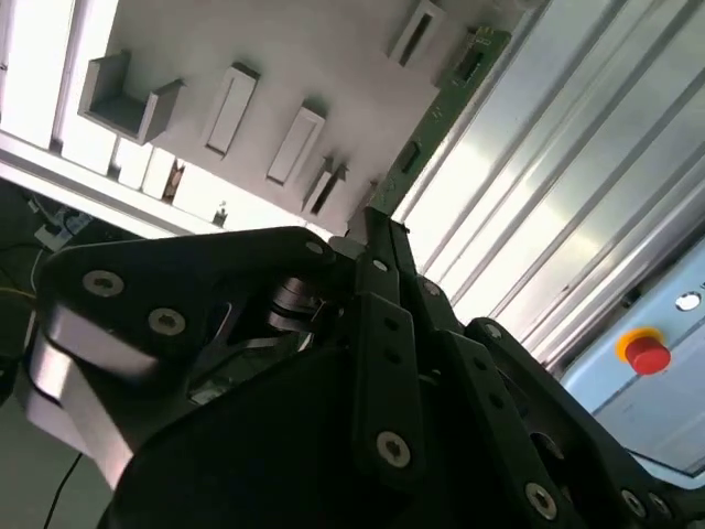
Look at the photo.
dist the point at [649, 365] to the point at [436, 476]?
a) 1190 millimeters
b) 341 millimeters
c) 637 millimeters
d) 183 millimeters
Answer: b
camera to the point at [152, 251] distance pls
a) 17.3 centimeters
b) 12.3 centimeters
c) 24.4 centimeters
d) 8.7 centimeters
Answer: d
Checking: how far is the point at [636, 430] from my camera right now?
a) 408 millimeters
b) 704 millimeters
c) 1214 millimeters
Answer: a
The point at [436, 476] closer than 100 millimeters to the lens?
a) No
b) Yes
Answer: b
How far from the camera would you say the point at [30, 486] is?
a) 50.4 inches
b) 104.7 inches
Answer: a
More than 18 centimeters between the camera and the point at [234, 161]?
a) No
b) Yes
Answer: b
